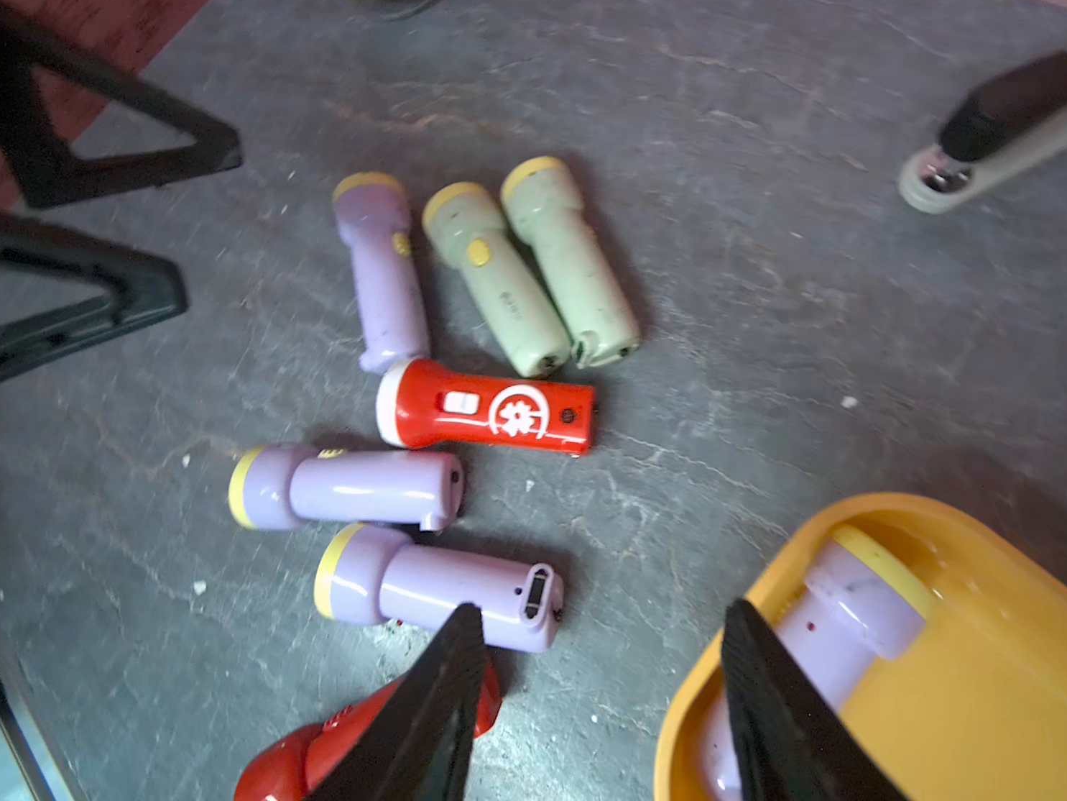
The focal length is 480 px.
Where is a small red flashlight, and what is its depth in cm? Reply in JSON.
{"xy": [434, 403], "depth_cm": 26.2}
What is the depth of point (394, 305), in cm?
29.1
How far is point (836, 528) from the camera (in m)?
0.197
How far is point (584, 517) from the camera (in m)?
0.270
